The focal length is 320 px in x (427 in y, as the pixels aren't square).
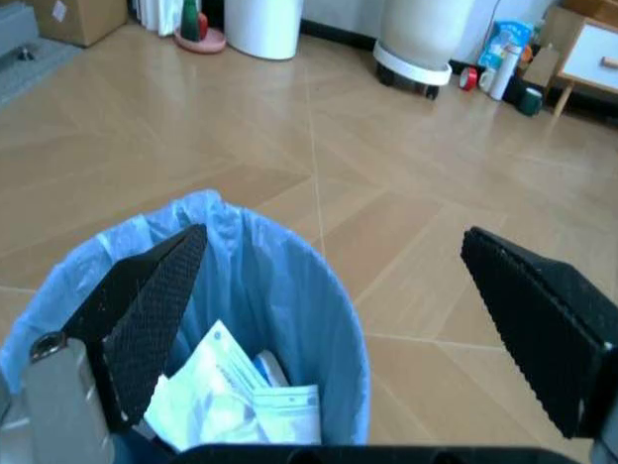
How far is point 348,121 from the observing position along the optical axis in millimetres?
1187

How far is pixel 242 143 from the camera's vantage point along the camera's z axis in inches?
36.52

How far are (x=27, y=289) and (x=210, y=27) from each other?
1358 mm

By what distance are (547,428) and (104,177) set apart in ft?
3.098

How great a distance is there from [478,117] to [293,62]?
2.995ft

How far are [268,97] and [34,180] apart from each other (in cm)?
73.0

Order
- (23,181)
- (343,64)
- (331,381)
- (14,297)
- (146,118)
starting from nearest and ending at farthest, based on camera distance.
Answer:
(331,381)
(14,297)
(23,181)
(146,118)
(343,64)

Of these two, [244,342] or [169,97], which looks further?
[169,97]

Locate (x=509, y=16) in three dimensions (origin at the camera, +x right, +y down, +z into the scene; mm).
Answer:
(1179, -950, 1875)

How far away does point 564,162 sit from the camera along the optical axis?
55.27 inches

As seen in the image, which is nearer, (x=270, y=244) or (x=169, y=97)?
(x=270, y=244)

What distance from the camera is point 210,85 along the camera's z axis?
113.6cm

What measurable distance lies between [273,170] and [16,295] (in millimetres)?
558

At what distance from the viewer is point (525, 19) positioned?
6.183 feet

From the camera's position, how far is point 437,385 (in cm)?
55.5

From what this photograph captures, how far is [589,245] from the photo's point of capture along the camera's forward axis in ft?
3.207

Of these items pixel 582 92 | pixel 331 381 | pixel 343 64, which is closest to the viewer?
pixel 331 381

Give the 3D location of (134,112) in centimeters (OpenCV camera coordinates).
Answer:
(-49.8, -25.5, 90.8)

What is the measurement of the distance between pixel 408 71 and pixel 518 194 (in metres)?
0.648

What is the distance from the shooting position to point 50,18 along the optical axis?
1058 mm

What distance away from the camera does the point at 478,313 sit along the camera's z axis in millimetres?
683

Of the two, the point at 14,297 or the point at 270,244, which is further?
the point at 14,297

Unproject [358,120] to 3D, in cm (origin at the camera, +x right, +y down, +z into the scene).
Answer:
(18.5, -31.6, 121.6)
